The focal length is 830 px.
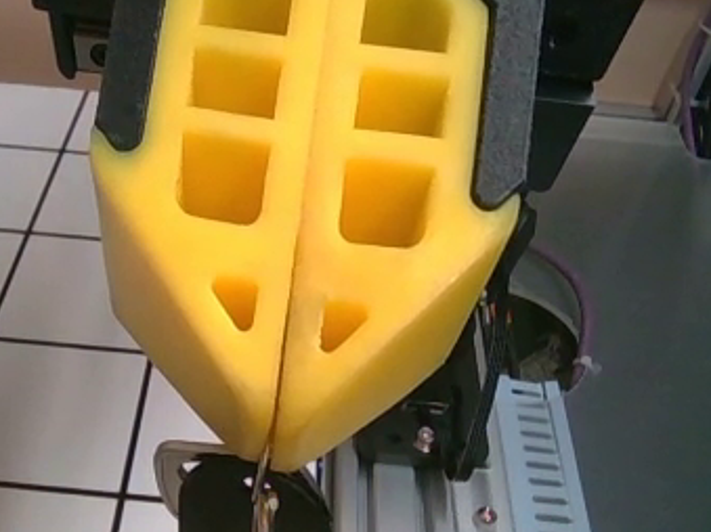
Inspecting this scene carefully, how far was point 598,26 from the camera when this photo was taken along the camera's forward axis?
146 mm

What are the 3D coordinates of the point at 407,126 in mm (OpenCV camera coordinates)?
(6, -17, 106)

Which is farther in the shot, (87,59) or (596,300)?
(596,300)

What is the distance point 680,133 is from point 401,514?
1.544 feet

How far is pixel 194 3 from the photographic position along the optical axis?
0.100 metres

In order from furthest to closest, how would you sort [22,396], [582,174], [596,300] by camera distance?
[582,174] > [596,300] > [22,396]

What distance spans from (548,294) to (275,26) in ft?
1.580

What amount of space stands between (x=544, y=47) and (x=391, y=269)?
0.071 meters

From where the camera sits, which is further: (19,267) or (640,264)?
(640,264)

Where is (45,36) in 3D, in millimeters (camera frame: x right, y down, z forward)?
(-275, -204, 721)

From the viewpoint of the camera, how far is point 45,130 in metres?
0.634

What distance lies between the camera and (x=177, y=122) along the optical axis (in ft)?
0.313

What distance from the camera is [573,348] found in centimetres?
53.2

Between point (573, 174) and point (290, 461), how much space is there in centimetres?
62.0

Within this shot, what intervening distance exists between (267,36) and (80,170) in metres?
0.540

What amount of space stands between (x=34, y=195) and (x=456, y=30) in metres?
0.525

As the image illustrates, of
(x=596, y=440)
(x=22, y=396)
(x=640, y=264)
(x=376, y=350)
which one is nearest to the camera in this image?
(x=376, y=350)

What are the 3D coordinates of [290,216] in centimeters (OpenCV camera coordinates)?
(-0.7, -0.5, 9.4)

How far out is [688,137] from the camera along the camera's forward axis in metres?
0.736

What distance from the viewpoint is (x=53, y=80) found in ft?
2.435

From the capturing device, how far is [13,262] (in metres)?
0.518

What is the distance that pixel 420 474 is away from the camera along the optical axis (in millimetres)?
447

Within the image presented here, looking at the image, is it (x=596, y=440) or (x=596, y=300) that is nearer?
(x=596, y=440)
